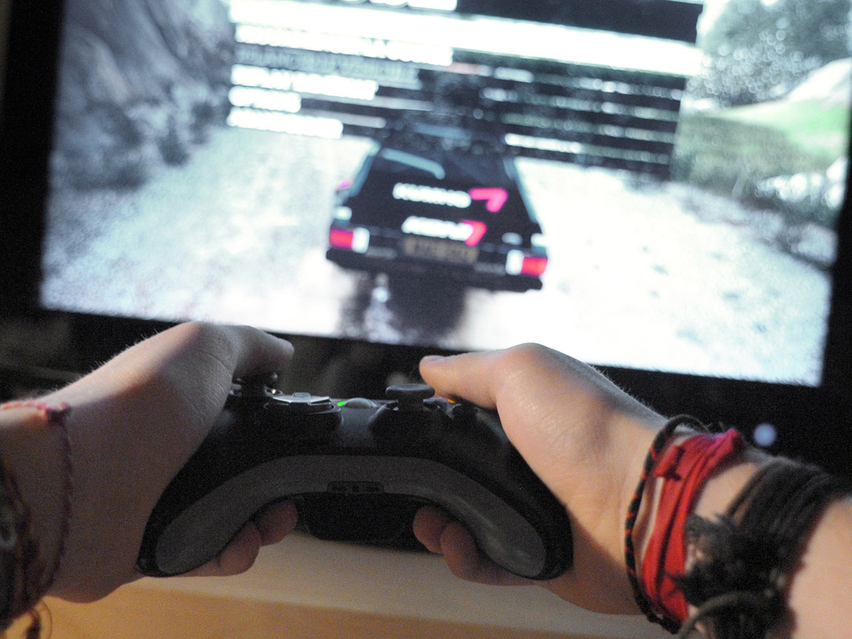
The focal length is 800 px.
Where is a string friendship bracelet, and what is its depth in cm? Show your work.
Pixel: (676, 513)
Endpoints: (655, 609), (704, 434)
Size in pixels = sqrt((704 - 655)^2 + (609 - 434)^2) = 182 px
Real size ≈ 5.7 cm
Distance = focal length * real size / size in pixels = 800 * 5.7 / 182 = 25.1 cm
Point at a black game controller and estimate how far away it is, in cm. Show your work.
Pixel: (358, 477)
Endpoints: (177, 474), (552, 494)
Size in pixels = sqrt((552 - 177)^2 + (494 - 474)^2) = 376 px
Real size ≈ 13.6 cm
Distance = focal length * real size / size in pixels = 800 * 13.6 / 376 = 28.9 cm
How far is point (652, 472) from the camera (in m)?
0.263
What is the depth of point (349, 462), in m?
0.286
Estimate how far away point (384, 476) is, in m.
0.288
